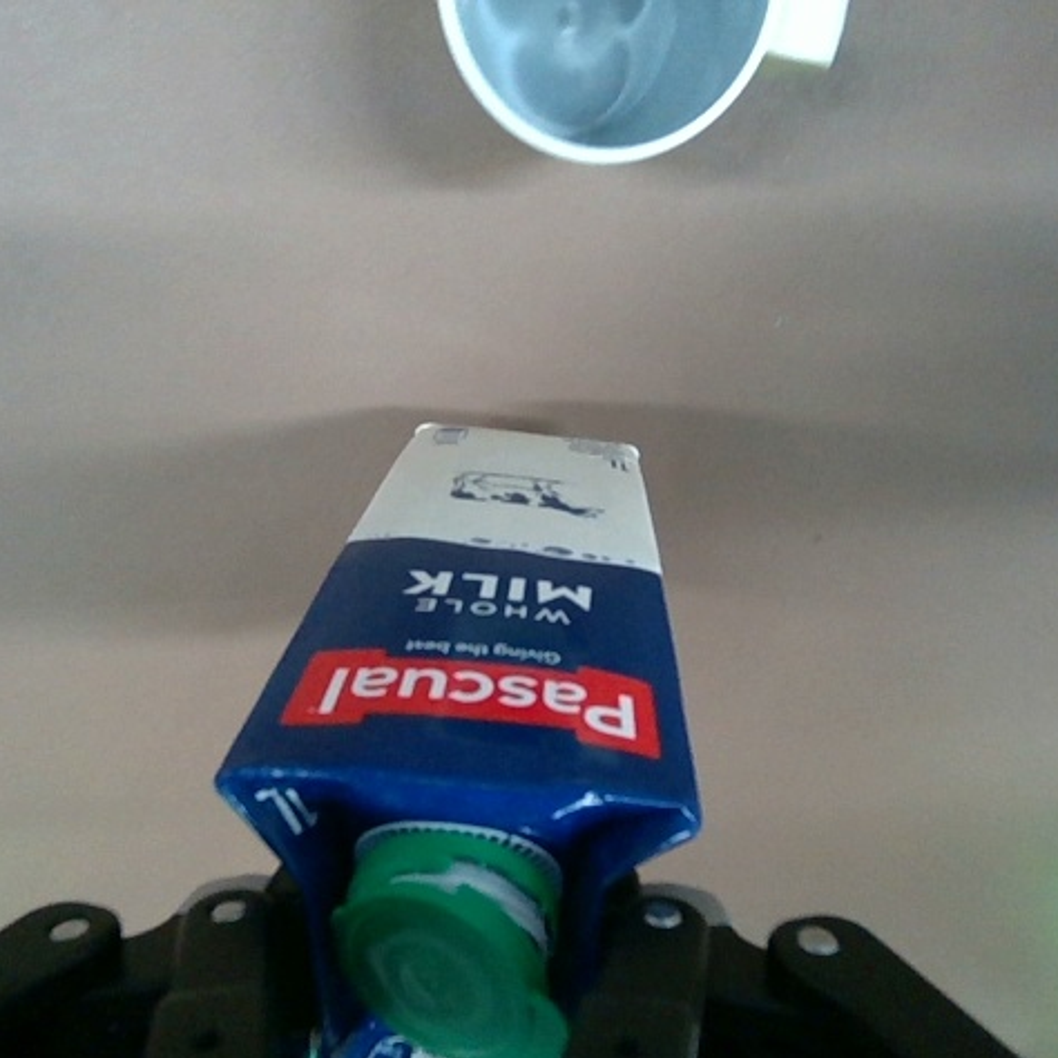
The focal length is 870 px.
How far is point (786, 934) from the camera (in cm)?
11.2
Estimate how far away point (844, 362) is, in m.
0.346
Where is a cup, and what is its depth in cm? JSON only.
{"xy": [590, 79], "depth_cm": 29.3}
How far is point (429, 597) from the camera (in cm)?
15.6
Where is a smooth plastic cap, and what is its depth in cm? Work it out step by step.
Location: (445, 920)
Opposite edges: (338, 948), (550, 948)
Size in pixels = 550 − 338 = 212 px
Actual size ≈ 2.8 cm
Distance = focal length × actual size / size in pixels = 870 × 2.8 / 212 = 11.5 cm
